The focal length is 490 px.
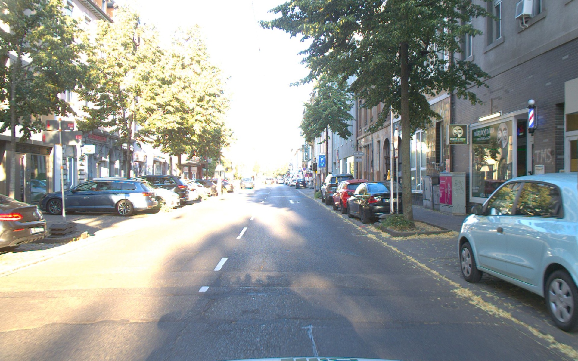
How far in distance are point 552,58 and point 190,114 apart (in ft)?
95.2

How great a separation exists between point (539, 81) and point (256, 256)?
9092mm

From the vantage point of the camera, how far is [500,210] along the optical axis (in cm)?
680

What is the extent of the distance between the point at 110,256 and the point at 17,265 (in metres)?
1.67

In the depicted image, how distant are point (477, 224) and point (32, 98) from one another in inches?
492

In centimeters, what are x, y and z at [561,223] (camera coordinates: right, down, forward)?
(284, 47, 517)

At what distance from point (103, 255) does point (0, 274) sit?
2182 mm

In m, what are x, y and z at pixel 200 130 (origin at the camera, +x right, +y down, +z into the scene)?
(-6.89, -3.32, 35.69)

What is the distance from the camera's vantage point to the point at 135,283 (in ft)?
23.3

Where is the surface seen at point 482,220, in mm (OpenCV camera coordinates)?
(2734, 591, 7035)

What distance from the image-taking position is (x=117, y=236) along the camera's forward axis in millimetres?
14204

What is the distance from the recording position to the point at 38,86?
14.5 meters

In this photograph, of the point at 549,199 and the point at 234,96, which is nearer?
the point at 549,199

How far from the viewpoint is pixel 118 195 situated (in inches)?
798

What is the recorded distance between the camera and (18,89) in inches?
522

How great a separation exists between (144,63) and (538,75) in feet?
55.7

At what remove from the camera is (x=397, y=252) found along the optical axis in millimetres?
10685

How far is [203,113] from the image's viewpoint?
32873 millimetres

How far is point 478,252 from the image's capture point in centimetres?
707

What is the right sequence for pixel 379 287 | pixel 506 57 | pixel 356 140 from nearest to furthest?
pixel 379 287 < pixel 506 57 < pixel 356 140

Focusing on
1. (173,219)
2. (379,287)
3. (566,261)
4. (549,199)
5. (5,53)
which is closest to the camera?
(566,261)

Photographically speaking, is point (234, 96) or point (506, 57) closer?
point (506, 57)

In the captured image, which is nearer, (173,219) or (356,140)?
(173,219)
